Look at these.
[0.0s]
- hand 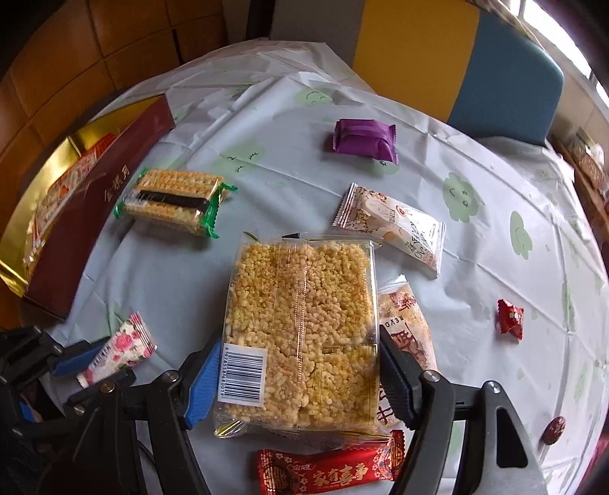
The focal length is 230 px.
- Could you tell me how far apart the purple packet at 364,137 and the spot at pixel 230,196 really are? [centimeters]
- approx. 14.7 centimeters
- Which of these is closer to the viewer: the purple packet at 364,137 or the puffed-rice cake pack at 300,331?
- the puffed-rice cake pack
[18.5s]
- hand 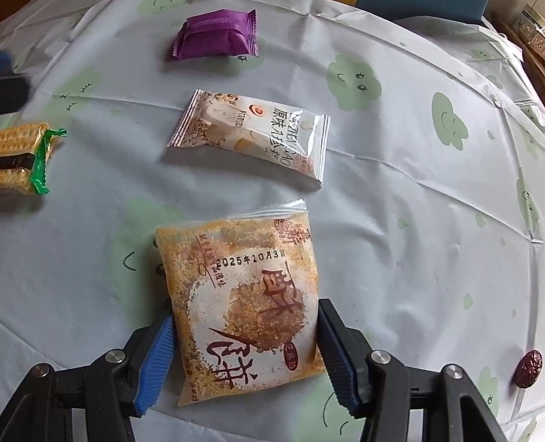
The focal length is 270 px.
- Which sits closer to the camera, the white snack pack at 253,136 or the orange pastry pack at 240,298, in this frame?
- the orange pastry pack
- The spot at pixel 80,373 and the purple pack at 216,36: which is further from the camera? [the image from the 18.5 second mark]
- the purple pack at 216,36
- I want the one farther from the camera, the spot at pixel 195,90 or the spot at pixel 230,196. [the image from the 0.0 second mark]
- the spot at pixel 195,90
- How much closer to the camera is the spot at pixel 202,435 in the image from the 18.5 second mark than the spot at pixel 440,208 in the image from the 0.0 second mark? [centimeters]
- 10.8 centimeters
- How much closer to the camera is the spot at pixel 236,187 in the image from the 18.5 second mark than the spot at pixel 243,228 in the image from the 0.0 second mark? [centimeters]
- 4.6 centimeters
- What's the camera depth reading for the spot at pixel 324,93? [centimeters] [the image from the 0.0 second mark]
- approx. 27.6 centimeters
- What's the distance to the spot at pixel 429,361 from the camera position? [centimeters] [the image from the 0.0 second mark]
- approx. 12.7 centimeters
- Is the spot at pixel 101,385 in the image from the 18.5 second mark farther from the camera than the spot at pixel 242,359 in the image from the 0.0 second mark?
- nope
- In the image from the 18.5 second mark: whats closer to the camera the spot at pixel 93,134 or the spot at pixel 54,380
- the spot at pixel 54,380
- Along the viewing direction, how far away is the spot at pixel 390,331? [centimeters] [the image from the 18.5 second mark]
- approx. 12.8 centimeters
